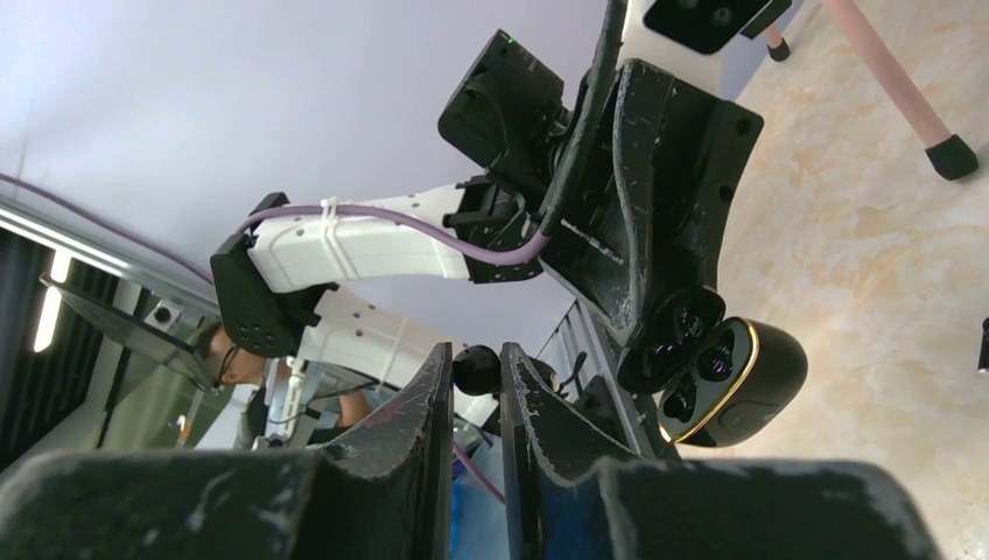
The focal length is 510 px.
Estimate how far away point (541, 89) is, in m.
0.30
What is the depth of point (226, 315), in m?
0.43
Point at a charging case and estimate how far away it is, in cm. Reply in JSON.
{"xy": [740, 379], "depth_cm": 15.7}
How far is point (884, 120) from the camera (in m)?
0.40
